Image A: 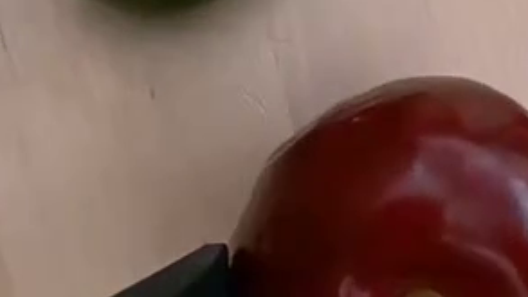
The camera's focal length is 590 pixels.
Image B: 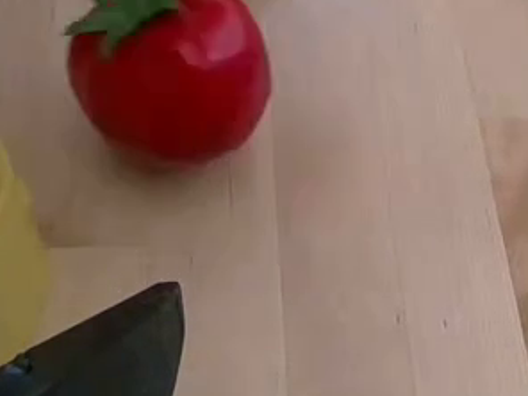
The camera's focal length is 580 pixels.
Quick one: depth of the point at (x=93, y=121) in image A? 17.1 cm.
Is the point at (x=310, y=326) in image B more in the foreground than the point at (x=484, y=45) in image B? Yes.
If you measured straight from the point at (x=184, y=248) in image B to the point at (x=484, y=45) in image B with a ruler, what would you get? 17.4 cm.
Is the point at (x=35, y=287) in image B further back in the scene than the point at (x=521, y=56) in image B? No.
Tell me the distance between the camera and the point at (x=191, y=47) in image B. 19.1 cm.
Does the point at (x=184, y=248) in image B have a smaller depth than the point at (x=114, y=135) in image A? No.
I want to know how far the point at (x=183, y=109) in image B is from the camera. 19.7 cm.
